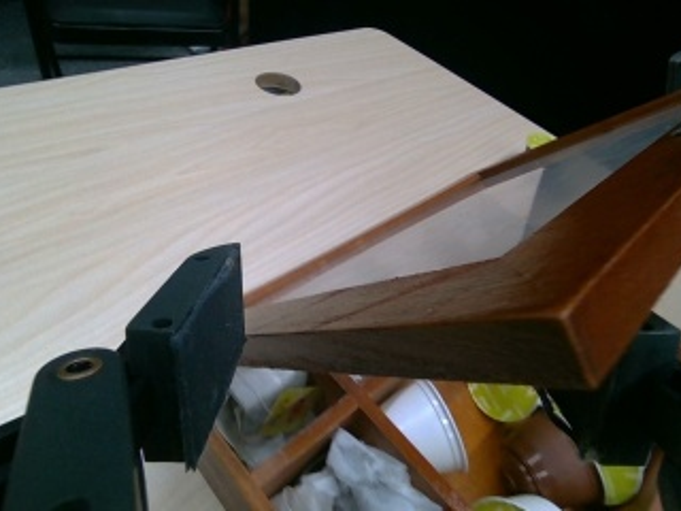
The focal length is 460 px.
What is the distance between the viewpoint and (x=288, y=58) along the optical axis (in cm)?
54.6

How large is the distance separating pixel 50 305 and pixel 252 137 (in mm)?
226

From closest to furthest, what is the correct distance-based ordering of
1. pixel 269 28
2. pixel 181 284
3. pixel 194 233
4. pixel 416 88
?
pixel 181 284 → pixel 194 233 → pixel 416 88 → pixel 269 28

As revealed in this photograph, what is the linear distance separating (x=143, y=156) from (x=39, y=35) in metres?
0.830

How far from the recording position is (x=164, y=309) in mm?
72

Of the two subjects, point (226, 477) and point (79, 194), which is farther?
point (79, 194)

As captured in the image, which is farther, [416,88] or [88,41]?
[88,41]

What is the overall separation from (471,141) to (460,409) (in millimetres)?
325

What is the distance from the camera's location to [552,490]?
219 millimetres

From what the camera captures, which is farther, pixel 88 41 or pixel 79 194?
pixel 88 41

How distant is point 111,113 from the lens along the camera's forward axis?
1.320 ft

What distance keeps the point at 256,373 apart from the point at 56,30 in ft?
3.426

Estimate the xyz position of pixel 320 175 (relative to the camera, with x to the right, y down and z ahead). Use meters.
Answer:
(-0.018, -0.070, 0.406)

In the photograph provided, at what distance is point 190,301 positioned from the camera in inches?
2.88

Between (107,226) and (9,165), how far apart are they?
0.314 feet

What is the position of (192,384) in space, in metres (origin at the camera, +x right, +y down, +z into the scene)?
(-0.022, 0.020, 0.070)

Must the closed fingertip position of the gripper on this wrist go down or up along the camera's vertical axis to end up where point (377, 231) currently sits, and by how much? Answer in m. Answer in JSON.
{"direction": "up", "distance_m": 0.023}

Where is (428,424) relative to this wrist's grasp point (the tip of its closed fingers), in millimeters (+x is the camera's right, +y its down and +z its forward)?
(32, 72, 104)

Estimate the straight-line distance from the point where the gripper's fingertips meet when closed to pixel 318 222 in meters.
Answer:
0.255

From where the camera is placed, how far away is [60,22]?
0.931m

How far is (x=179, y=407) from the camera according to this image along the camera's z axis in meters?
0.067

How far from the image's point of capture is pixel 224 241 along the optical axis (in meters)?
0.330

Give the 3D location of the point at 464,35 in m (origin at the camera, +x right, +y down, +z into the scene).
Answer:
(0.236, -0.418, 0.872)

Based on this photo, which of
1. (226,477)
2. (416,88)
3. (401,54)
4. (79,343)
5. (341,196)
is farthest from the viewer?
(401,54)

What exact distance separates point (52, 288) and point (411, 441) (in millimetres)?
225

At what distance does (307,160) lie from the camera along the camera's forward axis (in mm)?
416

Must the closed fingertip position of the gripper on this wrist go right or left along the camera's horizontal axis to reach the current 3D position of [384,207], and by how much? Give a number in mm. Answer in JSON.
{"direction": "right", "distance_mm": 28}
